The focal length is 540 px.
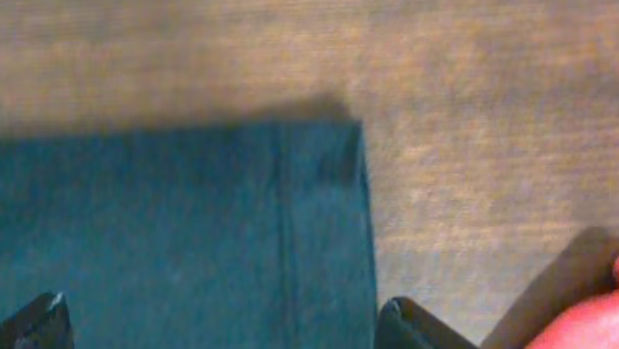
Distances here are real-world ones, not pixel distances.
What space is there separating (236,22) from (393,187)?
0.068 metres

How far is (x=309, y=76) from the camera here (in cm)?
16.1

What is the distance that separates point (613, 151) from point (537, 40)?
0.126 feet

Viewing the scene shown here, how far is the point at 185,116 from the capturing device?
6.16 inches

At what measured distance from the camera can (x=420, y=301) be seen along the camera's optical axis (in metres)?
0.162

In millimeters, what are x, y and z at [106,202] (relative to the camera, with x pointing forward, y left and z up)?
(152, 60, -8)

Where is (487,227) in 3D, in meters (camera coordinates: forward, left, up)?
(0.165, -0.050, -0.015)

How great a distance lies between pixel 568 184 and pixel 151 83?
125mm

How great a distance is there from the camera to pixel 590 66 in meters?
0.170

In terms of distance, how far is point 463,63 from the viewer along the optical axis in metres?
0.166

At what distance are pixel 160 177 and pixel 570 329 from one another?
0.119 m

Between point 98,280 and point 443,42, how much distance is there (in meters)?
0.124

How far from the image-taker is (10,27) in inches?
5.96

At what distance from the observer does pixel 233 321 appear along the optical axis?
0.155 meters

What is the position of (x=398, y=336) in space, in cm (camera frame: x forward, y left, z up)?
(9.0, -1.3, -2.5)

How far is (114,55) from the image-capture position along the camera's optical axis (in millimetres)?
155

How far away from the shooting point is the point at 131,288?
15.3 cm

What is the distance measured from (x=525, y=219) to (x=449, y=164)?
0.085 feet
